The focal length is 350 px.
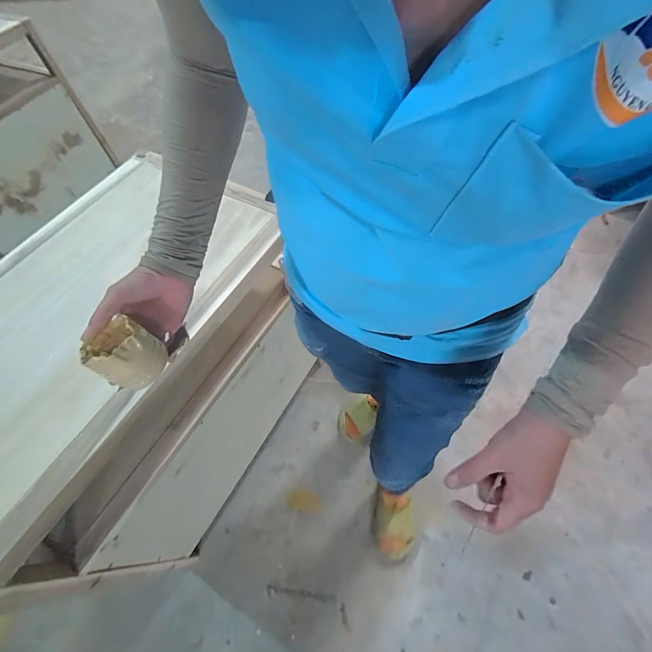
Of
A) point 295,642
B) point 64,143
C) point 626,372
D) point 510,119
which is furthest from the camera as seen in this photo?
point 64,143

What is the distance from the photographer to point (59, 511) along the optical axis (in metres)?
0.472

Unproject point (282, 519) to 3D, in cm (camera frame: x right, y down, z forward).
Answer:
(-13.3, 59.0, 107.3)

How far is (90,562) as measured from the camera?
1.900 ft

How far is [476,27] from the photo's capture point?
12.9cm

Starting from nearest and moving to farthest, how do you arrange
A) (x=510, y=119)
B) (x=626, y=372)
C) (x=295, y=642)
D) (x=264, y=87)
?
(x=510, y=119), (x=264, y=87), (x=626, y=372), (x=295, y=642)

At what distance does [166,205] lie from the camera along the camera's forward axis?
0.379 meters

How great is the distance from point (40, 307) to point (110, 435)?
29.7 centimetres

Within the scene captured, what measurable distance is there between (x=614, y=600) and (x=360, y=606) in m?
0.682

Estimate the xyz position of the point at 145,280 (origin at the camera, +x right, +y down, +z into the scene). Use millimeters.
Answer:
(-195, -49, 381)

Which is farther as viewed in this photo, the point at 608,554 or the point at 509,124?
the point at 608,554

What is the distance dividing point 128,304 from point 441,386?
392mm

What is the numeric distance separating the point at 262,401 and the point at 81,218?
0.593 metres

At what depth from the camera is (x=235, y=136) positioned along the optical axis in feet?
1.269

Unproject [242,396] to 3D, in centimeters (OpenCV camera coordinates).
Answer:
(-19.7, 16.7, 83.1)

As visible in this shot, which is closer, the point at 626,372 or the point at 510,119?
the point at 510,119

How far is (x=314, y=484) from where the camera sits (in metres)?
1.133

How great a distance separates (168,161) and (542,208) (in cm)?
35.9

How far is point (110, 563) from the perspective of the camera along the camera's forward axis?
0.645 meters

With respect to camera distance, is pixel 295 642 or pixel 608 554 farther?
pixel 608 554

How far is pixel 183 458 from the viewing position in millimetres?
712

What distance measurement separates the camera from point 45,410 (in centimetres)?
52.0

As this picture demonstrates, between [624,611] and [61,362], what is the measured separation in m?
1.449
